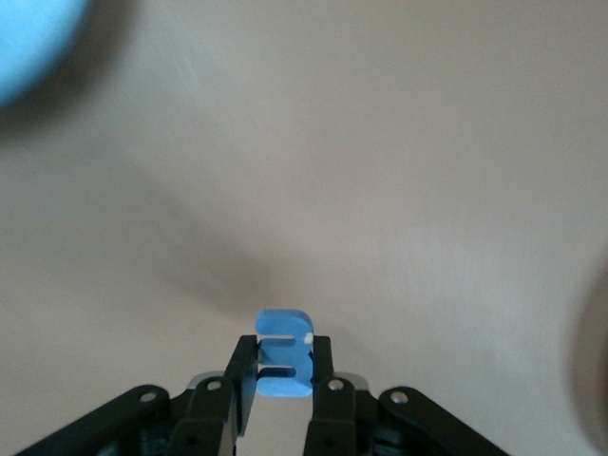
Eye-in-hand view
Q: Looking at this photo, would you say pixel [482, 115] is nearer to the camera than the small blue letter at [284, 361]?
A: no
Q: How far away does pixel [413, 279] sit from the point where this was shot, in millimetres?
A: 212 mm
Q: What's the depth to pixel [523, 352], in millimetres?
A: 219 mm
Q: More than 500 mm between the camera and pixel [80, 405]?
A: no
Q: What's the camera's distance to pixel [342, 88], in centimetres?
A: 19.9 cm
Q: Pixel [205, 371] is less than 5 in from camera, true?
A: no
